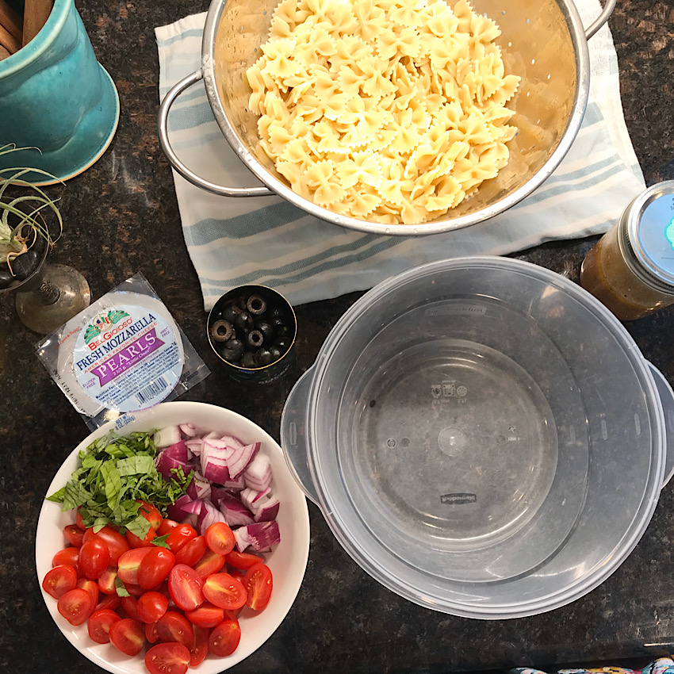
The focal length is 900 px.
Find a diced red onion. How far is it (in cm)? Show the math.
Position in the image: (257, 536)
Opposite edges: (235, 539), (279, 532)
Span in the image = √((279 − 235)² + (539 − 532)²) = 45 px
Real span ≈ 3.3 cm
Depth = focal length × real span ÷ span in the image = 900 × 3.3 ÷ 45 = 66.0 cm
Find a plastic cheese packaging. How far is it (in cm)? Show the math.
Position in the image: (121, 356)
Opposite edges: (50, 373), (188, 340)
Span in the image = √((188 − 50)² + (373 − 340)²) = 142 px
Real span ≈ 11.1 cm
Depth = focal length × real span ÷ span in the image = 900 × 11.1 ÷ 142 = 70.4 cm
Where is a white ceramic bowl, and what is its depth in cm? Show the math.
Position in the image: (277, 559)
Opposite edges: (44, 592), (304, 499)
Span in the image = √((304 − 44)² + (592 − 499)²) = 276 px
Real span ≈ 20.0 cm
Depth = focal length × real span ÷ span in the image = 900 × 20.0 ÷ 276 = 65.2 cm
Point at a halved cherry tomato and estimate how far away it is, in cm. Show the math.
Position in the image: (185, 587)
Opposite edges: (178, 564), (193, 610)
Span in the image = √((193 − 178)² + (610 − 564)²) = 48 px
Real span ≈ 3.4 cm
Depth = focal length × real span ÷ span in the image = 900 × 3.4 ÷ 48 = 63.8 cm
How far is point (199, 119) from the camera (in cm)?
72.5
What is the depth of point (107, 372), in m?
0.694
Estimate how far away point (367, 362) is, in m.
0.699
